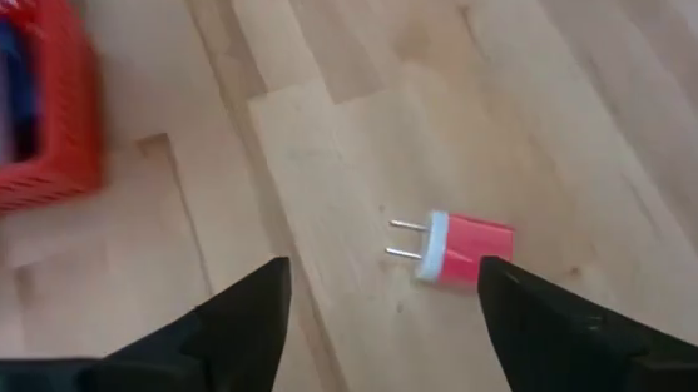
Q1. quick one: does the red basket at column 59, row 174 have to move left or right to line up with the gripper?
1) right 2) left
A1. 1) right

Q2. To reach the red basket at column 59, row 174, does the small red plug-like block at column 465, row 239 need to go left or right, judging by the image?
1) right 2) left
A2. 2) left

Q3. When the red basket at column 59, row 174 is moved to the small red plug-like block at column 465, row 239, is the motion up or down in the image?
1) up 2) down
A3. 2) down

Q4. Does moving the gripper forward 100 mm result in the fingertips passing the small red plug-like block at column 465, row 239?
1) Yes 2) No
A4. 1) Yes

